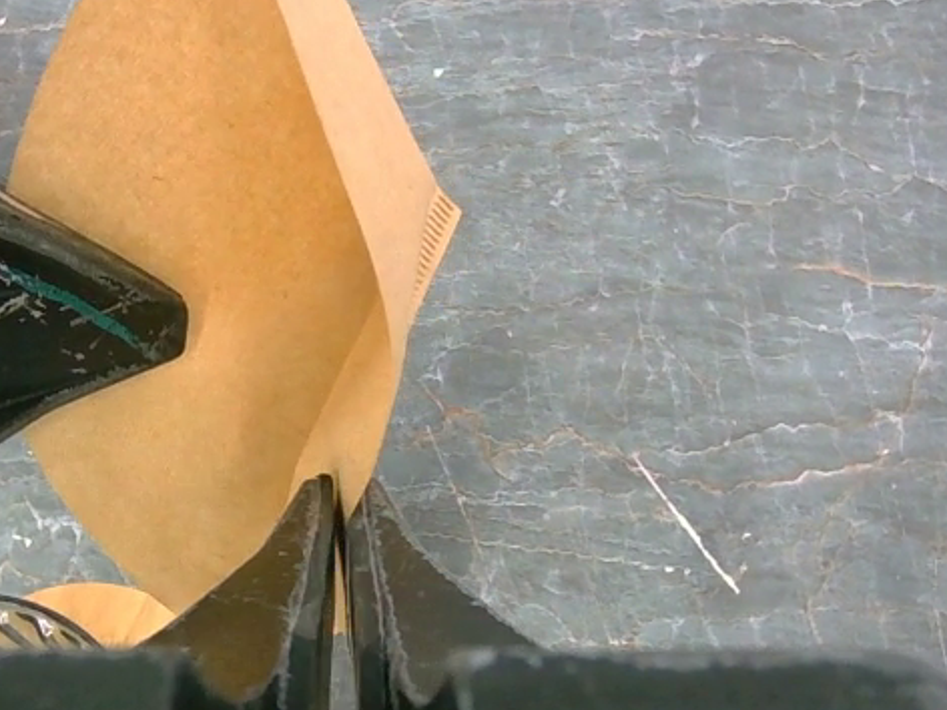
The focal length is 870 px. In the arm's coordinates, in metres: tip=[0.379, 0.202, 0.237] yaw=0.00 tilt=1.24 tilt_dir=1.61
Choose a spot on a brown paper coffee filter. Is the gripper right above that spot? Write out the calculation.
Brown paper coffee filter: pixel (215, 149)
Where the gripper would land: (341, 495)
Gap right in the picture ~ -0.013 m
Gap up in the picture ~ 0.040 m
Picture right, in the arm's axes = (cos(yaw), sin(yaw)) = (cos(0.00), sin(0.00)) = (1.000, 0.000)
Picture up, in the arm's axes = (-sin(yaw), cos(yaw)) = (0.000, 1.000)
Move = gap right * picture right + gap up * picture up = -0.013 * (1.000, 0.000) + 0.040 * (0.000, 1.000) = (-0.013, 0.040) m
Goal = tip + move = (0.379, 0.202) + (-0.013, 0.040) = (0.366, 0.242) m
Length of the move = sqrt((-0.013)**2 + 0.040**2) = 0.042 m
Lined up (within 0.02 m)? 0.042 >= 0.02, so no
